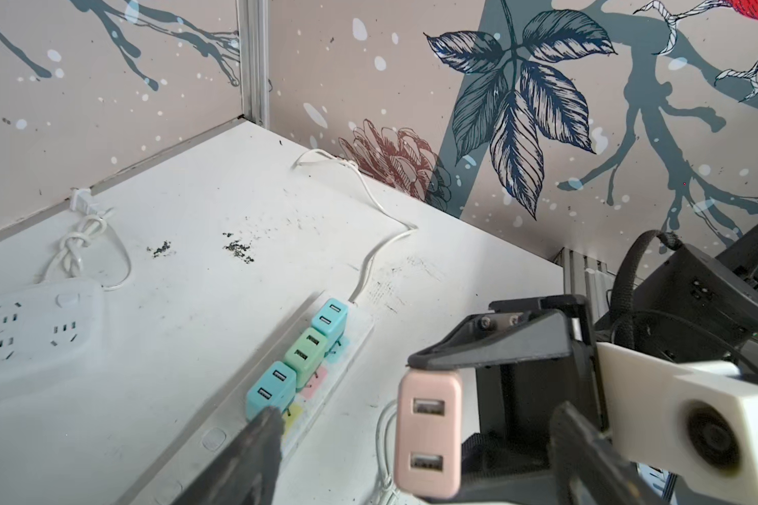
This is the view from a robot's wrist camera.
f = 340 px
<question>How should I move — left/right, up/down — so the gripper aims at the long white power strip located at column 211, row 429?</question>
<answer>7 inches left / 8 inches down</answer>
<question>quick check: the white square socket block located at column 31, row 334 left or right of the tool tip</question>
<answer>left</answer>
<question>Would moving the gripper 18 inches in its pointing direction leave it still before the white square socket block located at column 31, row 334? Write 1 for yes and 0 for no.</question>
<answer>0</answer>
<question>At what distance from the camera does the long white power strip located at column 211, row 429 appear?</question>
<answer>12 inches</answer>
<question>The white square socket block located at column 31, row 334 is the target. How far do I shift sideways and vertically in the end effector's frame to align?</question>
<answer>14 inches left / 6 inches down</answer>
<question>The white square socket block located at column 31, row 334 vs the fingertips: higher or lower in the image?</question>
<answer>higher</answer>
